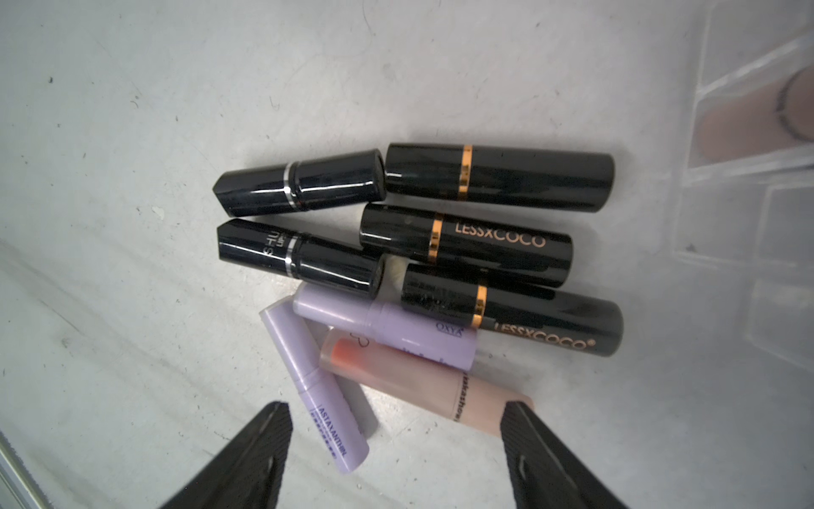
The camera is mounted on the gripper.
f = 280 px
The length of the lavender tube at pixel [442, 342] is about 3.3 inches.
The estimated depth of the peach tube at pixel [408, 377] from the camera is 5.0 inches.
